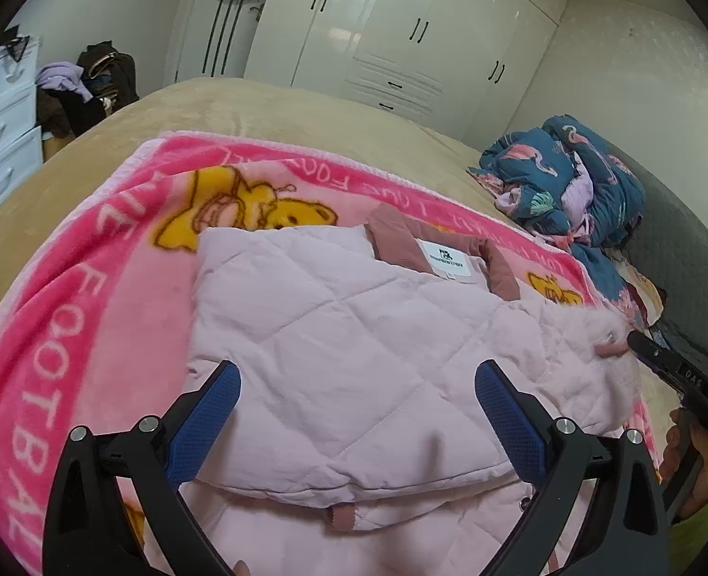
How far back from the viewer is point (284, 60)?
65.47 inches

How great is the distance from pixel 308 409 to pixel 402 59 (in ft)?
8.230

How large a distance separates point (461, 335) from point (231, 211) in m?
0.285

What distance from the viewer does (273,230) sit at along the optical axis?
0.727 feet

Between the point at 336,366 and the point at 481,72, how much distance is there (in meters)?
2.758

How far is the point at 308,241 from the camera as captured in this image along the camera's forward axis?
220mm

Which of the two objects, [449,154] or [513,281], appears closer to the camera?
[513,281]

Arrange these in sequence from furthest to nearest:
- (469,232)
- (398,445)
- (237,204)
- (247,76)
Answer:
(247,76), (469,232), (237,204), (398,445)

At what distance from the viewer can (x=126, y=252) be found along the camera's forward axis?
0.223 metres

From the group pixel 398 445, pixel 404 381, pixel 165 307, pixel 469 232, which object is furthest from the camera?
pixel 469 232

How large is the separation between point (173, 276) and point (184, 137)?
1.109ft

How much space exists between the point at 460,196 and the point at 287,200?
524 millimetres

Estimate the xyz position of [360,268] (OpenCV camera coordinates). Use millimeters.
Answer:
(5, -15, 218)

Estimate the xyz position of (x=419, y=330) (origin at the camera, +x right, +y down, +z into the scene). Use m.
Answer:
(0.045, 0.029, 0.192)

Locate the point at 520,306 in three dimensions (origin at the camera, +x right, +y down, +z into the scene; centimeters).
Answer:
(16.3, 1.8, 24.8)

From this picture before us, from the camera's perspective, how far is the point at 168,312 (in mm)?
208

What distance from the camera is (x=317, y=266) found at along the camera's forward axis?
0.667 ft

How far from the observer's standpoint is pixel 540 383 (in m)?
0.194

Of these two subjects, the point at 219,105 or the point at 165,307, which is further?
the point at 219,105

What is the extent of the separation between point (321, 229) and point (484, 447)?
0.834 feet

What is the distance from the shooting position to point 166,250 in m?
0.246

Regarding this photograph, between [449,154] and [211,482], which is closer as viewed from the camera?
[211,482]

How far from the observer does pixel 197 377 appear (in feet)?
0.436
